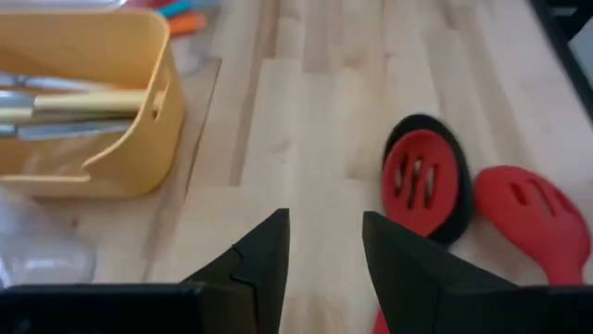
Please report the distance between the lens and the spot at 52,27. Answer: Depth: 24.8cm.
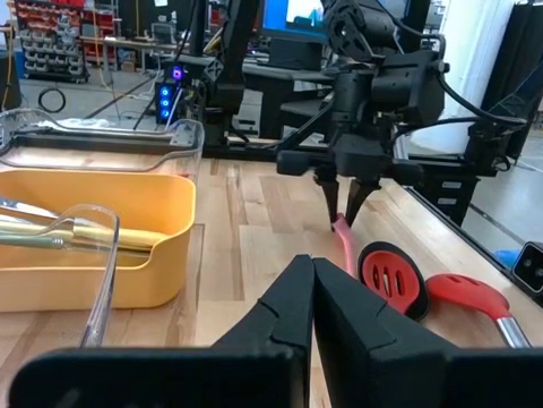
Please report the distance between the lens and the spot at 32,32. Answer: Depth: 357.7cm.
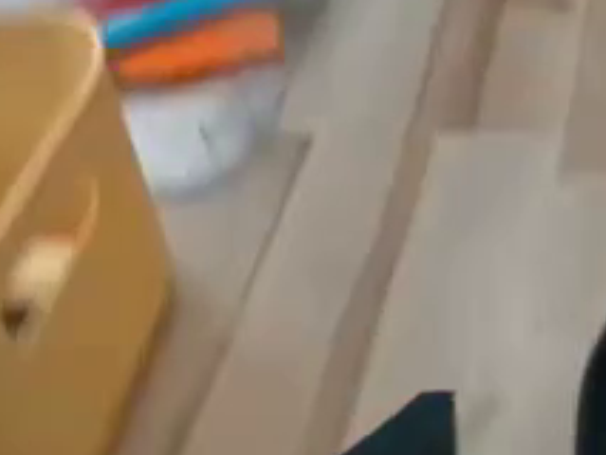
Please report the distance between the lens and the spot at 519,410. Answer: Depth: 22.9cm.
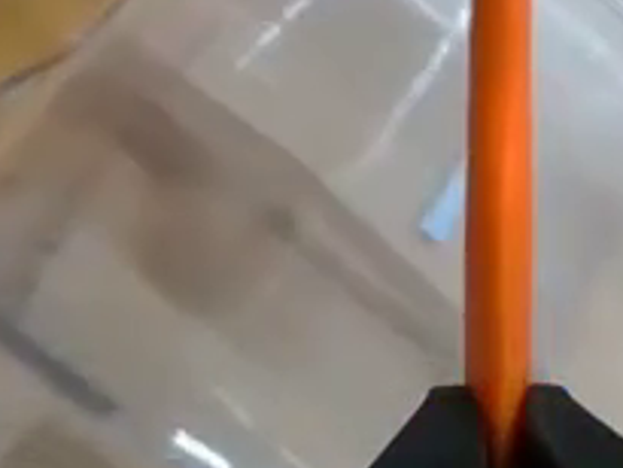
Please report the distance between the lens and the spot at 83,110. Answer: Depth: 29.0cm.
